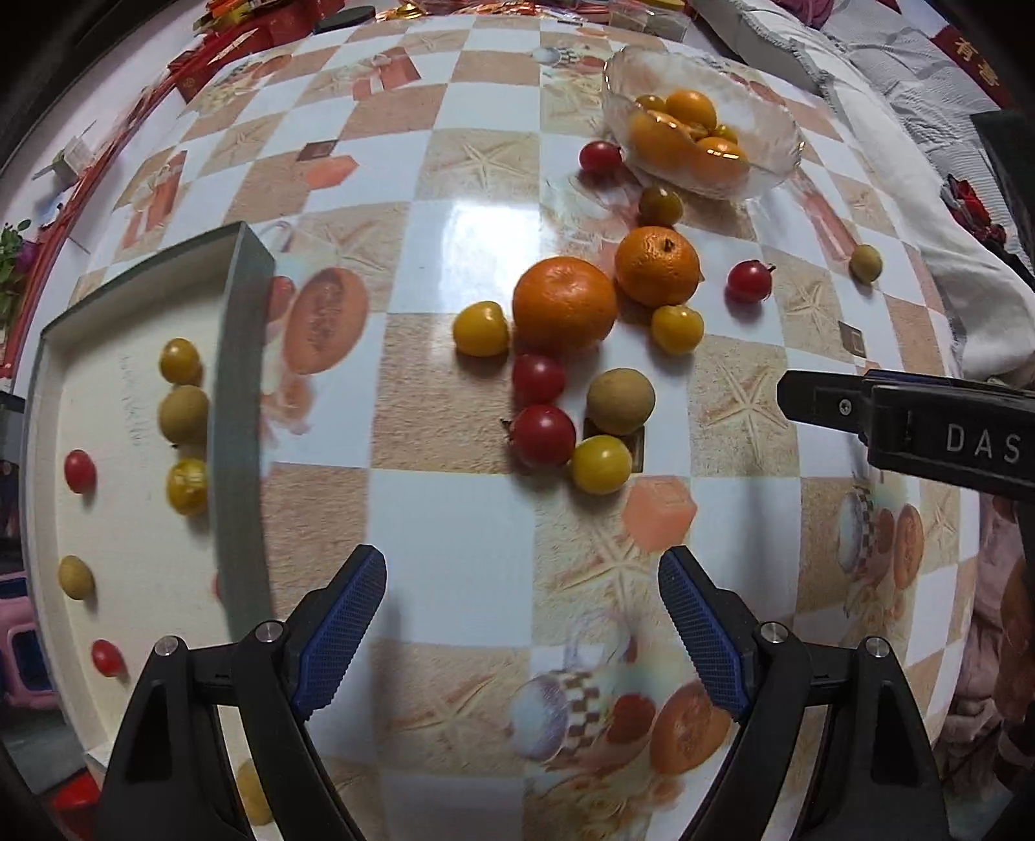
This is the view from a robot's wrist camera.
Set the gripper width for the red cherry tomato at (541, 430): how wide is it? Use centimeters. 2.3 centimeters.
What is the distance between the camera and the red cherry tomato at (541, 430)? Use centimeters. 13.3 centimeters.
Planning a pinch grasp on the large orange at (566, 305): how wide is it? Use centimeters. 3.7 centimeters.
